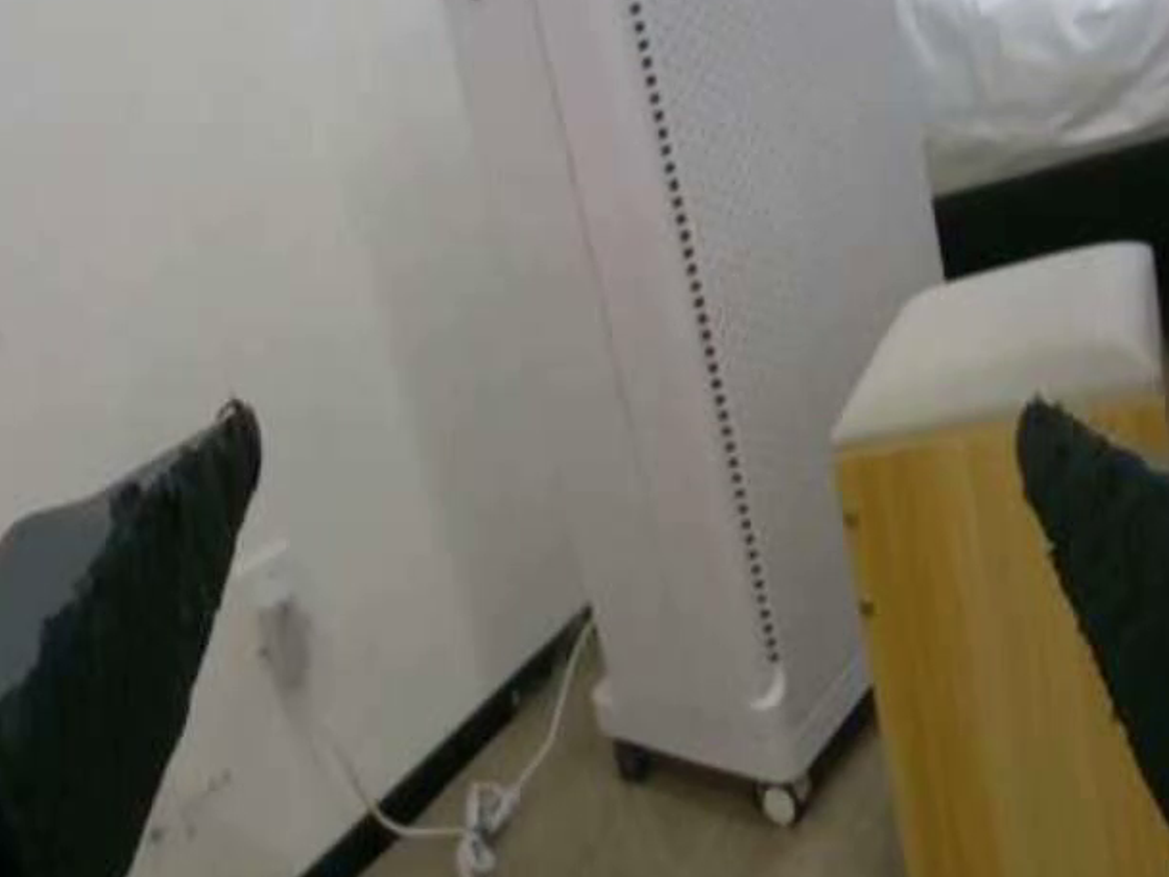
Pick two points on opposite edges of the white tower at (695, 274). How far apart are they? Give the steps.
True span ≈ 55.5 cm
Edges: (525, 307), (933, 230)
Span in the image = √((933 - 525)² + (307 - 230)²) = 415 px
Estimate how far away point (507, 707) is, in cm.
157.7
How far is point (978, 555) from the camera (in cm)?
72.6
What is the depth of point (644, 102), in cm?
93.5
